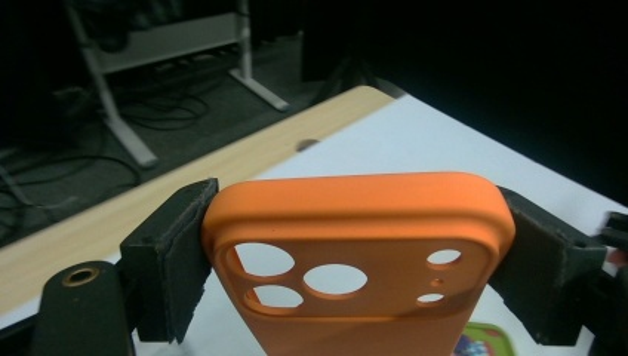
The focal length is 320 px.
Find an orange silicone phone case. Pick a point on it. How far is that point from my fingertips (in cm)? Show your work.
Where the fingertips would meet: at (341, 199), depth ≈ 11.4 cm
Orange silicone phone case: at (415, 229), depth ≈ 6.8 cm
Forward = object depth - fingertip depth = 6.8 - 11.4 = -4.6 cm
Right of the fingertips ≈ 1.2 cm
Down from the fingertips ≈ 0.3 cm
Distance = sqrt(forward^2 + right^2 + down^2) = sqrt((-4.6)^2 + 1.2^2 + 0.3^2) = 4.8 cm
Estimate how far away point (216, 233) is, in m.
0.07
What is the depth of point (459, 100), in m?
1.16
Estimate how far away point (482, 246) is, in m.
0.07
